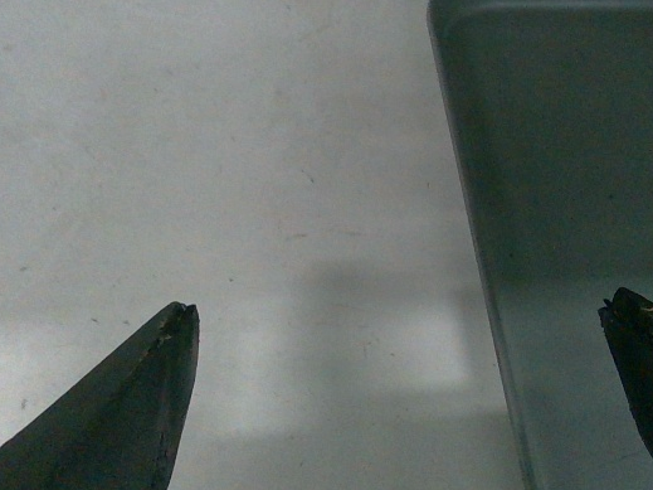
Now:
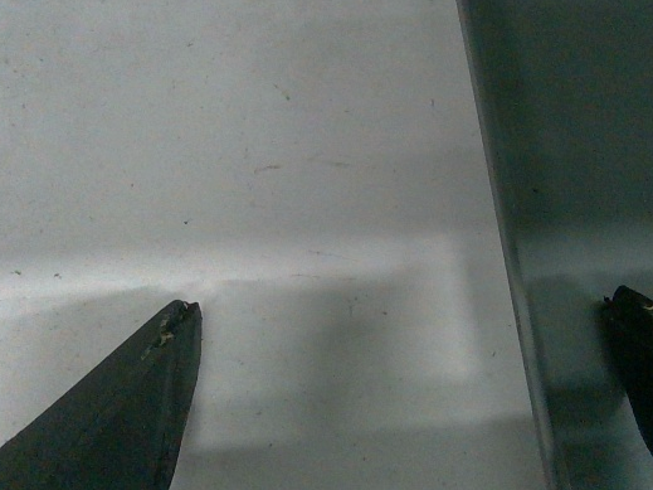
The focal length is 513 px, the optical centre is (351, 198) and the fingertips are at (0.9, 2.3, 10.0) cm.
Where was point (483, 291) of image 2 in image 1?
[476, 348]
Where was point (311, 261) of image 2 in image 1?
[331, 311]
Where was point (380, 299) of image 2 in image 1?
[389, 343]
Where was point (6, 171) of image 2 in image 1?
[86, 238]
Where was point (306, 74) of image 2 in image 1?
[326, 162]
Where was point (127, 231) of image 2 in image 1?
[183, 286]
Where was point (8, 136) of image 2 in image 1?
[87, 210]
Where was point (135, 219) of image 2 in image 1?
[189, 277]
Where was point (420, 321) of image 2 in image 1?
[422, 362]
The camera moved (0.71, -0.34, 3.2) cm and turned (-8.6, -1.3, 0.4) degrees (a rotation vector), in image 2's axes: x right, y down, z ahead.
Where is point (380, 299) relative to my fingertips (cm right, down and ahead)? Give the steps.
Match in image 1: (389, 343)
Lens distortion: small
Without the rotation = (389, 343) rotated by (8.6, 1.3, -0.4) degrees = (400, 263)
Disparity in y = 263 - 299 = -36 px
Pixels from centre = 263 - 198 = 65 px
Depth = (focal length * move down - pixels from centre * move ahead) / disparity = (513 * (-0.34) - 65 * 3.2) / (-36) = (-174.42 - 208) / (-36) = -382.42 / (-36) = 10.6 cm
Right of the camera = (x - centre x) * depth / focal length = (380 - 351) * 10.6 / 513 = 0.6 cm
Down from the camera = (y - centre y) * depth / focal length = (299 - 198) * 10.6 / 513 = 2.1 cm
From the fingertips = (right, down, depth) - fingertips = (0.6, 2.1, 10.6) - (0.9, 2.3, 10.0) = (-0.3, -0.2, 0.6) cm
Between the fingers? maybe
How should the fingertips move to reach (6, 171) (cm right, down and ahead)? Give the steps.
Match in image 1: (86, 238)
Lens distortion: small
Without the rotation = (86, 238) rotated by (8.6, 1.3, -0.4) degrees = (101, 163)
Disparity in x = 101 - 6 = 95 px
Pixels from centre = 101 - 351 = -250 px
Depth = (focal length * move right - pixels from centre * move ahead) / disparity = (513 * 0.71 - (-250) * 3.2) / 95 = (364.23 - (-800)) / 95 = 1164.23 / 95 = 12.3 cm
Right of the camera = (x - centre x) * depth / focal length = (6 - 351) * 12.3 / 513 = -8.3 cm
Down from the camera = (y - centre y) * depth / focal length = (171 - 198) * 12.3 / 513 = -0.6 cm
From the fingertips = (right, down, depth) - fingertips = (-8.3, -0.6, 12.3) - (0.9, 2.3, 10.0) = (-9.2, -2.9, 2.3) cm
Between the fingers? no
